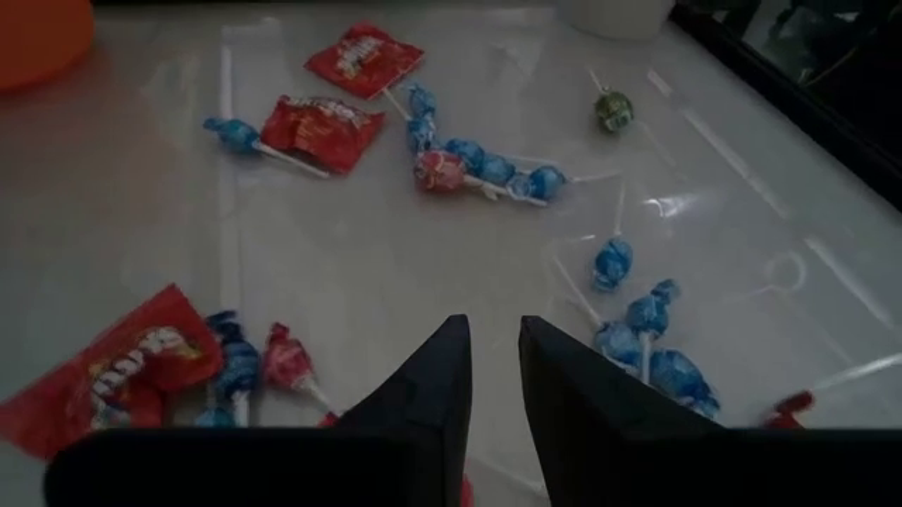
To line the gripper up with the red packet at (155, 354) in its own frame, it must move 4.8 centimetres down.
The red packet at (155, 354) is at a depth of 18.7 centimetres.
The left/right displacement of the red packet at (155, 354) relative to the tool tip is 13.4 centimetres to the left.
